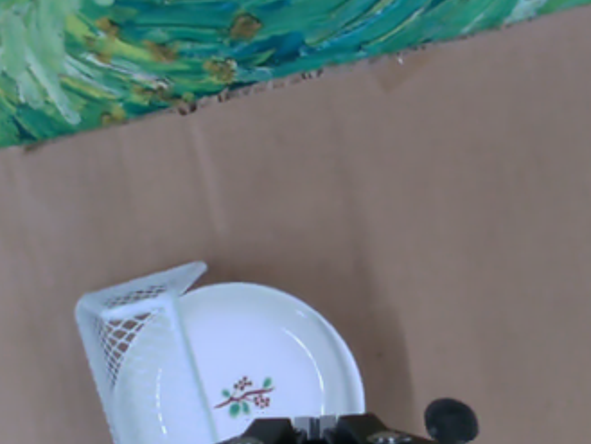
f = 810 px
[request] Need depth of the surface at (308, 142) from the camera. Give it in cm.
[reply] 34.2
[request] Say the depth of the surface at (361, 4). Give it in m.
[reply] 0.335
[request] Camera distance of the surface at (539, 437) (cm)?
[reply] 34.4
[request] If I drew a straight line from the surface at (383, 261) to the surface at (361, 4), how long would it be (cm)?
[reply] 10.8
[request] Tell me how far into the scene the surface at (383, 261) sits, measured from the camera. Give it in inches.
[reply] 13.5
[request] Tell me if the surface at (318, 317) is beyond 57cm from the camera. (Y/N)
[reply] N
